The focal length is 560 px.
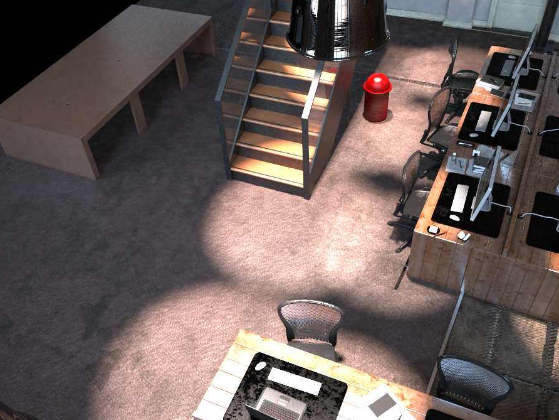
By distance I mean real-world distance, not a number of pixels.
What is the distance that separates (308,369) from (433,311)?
73.9 inches

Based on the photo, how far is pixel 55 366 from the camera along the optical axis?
224 inches

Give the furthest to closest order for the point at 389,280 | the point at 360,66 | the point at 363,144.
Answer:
the point at 360,66, the point at 363,144, the point at 389,280

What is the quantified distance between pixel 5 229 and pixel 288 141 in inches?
152

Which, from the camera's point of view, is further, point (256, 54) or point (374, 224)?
point (256, 54)

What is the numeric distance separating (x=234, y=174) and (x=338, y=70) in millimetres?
1926

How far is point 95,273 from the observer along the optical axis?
6552 millimetres

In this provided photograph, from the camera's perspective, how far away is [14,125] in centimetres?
764

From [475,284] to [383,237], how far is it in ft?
4.08

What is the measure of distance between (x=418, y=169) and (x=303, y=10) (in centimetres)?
440

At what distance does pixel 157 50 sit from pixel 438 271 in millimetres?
5586

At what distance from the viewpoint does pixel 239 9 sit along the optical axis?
11.3 meters

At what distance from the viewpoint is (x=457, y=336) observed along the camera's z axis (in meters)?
5.71

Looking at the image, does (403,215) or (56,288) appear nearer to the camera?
(56,288)

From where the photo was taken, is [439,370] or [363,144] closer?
[439,370]

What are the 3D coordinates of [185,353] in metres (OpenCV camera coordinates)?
(-0.97, 1.48, 5.72)

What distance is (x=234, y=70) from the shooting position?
695cm

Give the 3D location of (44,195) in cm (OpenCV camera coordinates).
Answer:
(-321, -20, 758)

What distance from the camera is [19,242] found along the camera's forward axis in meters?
6.97

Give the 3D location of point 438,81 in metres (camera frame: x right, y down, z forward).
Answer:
(2.58, -2.08, 9.07)

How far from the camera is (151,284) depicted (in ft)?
21.0

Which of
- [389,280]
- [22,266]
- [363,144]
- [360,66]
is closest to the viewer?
[389,280]

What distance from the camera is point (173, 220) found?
7.12m
